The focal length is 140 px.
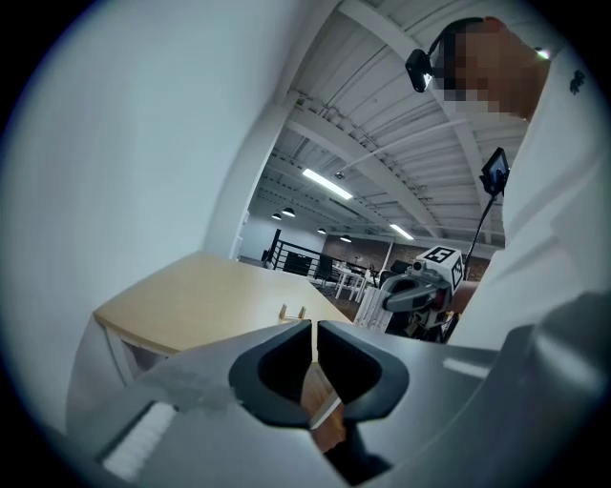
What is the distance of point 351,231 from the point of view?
5.15 m

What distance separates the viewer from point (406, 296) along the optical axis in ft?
0.67

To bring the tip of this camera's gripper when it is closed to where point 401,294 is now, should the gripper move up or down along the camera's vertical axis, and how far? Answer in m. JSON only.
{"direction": "down", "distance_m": 0.028}

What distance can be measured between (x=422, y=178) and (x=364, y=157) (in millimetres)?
1651

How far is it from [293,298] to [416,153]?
10.052ft

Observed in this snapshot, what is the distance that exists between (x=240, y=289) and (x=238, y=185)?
1173mm

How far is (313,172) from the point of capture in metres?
2.66

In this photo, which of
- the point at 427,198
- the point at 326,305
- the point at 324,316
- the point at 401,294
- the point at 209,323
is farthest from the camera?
the point at 427,198

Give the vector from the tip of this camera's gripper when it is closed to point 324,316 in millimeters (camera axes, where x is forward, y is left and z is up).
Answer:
(607, -81, -324)

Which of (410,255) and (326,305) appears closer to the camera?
(326,305)

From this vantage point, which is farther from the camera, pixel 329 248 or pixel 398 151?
pixel 329 248

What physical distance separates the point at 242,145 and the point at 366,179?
9.780 feet

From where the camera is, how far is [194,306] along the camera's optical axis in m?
0.41

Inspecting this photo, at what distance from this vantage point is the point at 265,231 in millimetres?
4729

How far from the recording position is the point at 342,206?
4.82m

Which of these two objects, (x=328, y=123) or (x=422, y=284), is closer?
(x=422, y=284)

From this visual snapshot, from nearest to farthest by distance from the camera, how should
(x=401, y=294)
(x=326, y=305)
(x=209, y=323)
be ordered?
1. (x=401, y=294)
2. (x=209, y=323)
3. (x=326, y=305)

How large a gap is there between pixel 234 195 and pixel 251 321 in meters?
1.33

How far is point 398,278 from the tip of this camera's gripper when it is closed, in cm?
22.6

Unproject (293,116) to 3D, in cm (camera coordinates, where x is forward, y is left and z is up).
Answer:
(172.5, 20.4, 194.2)

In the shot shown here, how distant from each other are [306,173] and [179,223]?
262.1 centimetres

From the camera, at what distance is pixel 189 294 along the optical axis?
0.46m

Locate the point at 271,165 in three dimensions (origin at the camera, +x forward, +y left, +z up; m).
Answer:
(3.727, 1.012, 2.304)

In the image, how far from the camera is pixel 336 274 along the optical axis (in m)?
4.15

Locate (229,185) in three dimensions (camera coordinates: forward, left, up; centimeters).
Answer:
(134.0, 81.3, 63.8)

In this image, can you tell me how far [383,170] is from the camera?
2.57 metres

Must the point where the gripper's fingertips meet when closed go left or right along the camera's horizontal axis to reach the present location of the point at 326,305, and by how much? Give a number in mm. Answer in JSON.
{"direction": "right", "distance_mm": 122}
